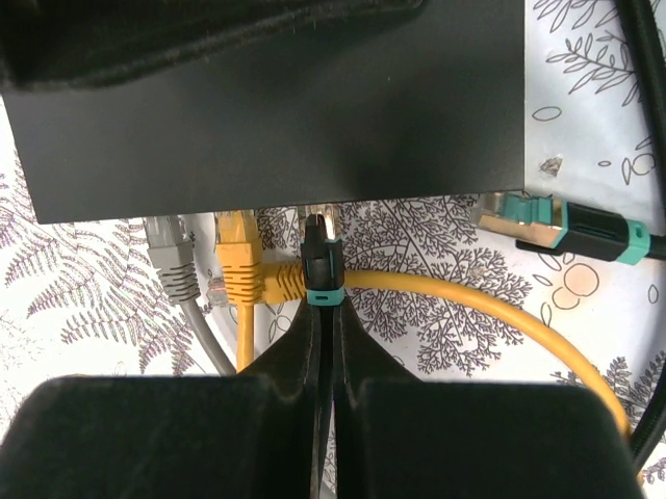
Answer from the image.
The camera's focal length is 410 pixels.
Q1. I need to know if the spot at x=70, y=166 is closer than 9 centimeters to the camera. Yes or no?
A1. No

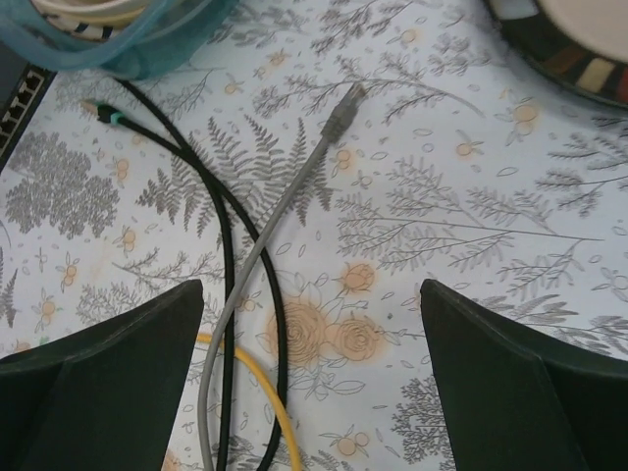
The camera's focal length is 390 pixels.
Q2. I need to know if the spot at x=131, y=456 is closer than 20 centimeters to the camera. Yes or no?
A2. Yes

